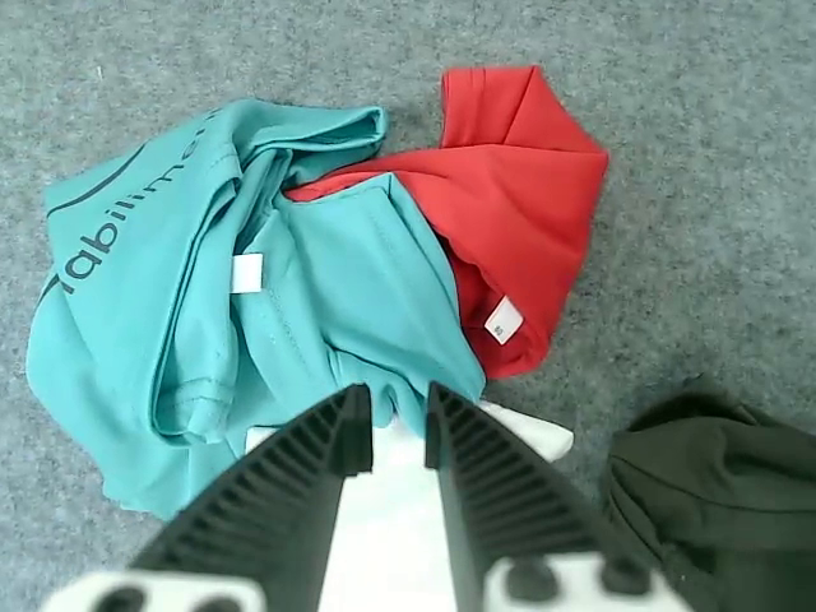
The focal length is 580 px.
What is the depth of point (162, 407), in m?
0.186
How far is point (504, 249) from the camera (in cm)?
19.3
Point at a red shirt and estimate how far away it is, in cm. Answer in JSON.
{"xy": [528, 179], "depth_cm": 19.6}
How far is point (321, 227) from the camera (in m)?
0.191
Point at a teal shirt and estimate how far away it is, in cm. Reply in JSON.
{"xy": [255, 293], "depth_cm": 18.0}
